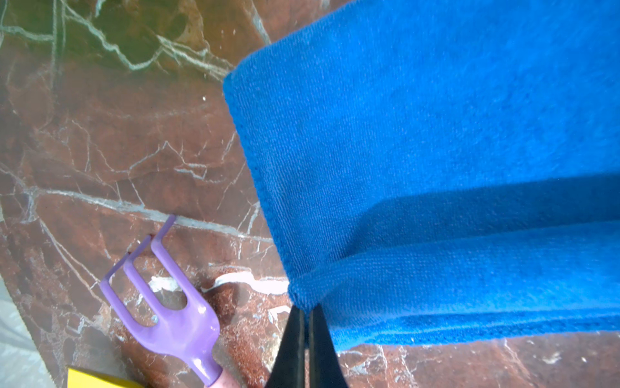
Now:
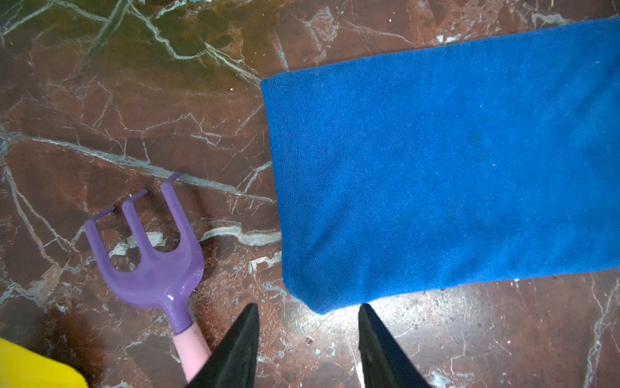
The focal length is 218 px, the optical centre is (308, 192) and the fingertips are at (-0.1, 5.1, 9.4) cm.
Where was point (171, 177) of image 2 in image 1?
[167, 221]
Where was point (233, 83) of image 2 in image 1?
[204, 88]
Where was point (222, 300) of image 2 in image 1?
[248, 346]
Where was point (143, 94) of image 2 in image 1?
[115, 126]
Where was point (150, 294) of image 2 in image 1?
[173, 350]
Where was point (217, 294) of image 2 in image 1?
[242, 339]
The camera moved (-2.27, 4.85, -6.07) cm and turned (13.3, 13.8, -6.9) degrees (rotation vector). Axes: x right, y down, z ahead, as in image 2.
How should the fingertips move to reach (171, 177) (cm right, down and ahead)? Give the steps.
Same point in image 1: (167, 221)
Lens distortion: small
Corrected for the turn = (167, 221) rotated by (-13.3, -13.8, 6.9) degrees = (57, 262)
Parallax in x = 57 - 171 = -114 px
Pixels from centre = 57 - 308 = -251 px
Depth = (focal length * move right - pixels from centre * move ahead) / parallax = (218 * (-2.27) - (-251) * (-6.07)) / (-114) = (-494.86 - 1523.57) / (-114) = -2018.43 / (-114) = 17.7 cm
Right of the camera = (x - centre x) * depth / focal length = (171 - 308) * 17.7 / 218 = -11.1 cm
Down from the camera = (y - centre y) * depth / focal length = (177 - 192) * 17.7 / 218 = -1.2 cm
Offset = (right, down, depth) - fingertips = (-11.1, -1.2, 17.7) - (-0.1, 5.1, 9.4) = (-11.0, -6.3, 8.3) cm
Between the fingers? no
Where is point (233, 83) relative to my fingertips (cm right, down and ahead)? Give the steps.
Same point in image 1: (204, 88)
Lens distortion: small
Corrected for the turn = (204, 88) rotated by (-13.3, -13.8, 6.9) degrees = (156, 119)
Parallax in x = 156 - 233 = -77 px
Pixels from centre = 156 - 308 = -152 px
Depth = (focal length * move right - pixels from centre * move ahead) / parallax = (218 * (-2.27) - (-152) * (-6.07)) / (-77) = (-494.86 - 922.64) / (-77) = -1417.5 / (-77) = 18.4 cm
Right of the camera ~ -6.4 cm
Down from the camera ~ -8.6 cm
Offset = (right, down, depth) - fingertips = (-6.4, -8.6, 18.4) - (-0.1, 5.1, 9.4) = (-6.3, -13.7, 9.0) cm
Between the fingers? no
